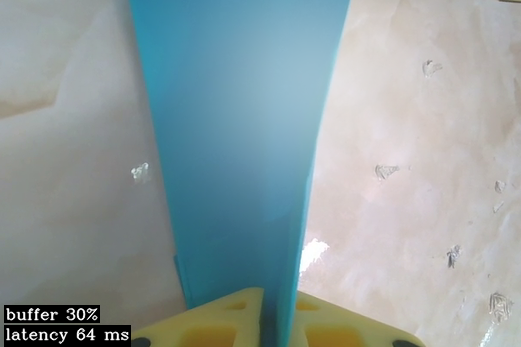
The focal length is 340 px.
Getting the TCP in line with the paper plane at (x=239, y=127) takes 9 mm to the left and 43 mm up.
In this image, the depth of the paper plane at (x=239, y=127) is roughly 97 mm.
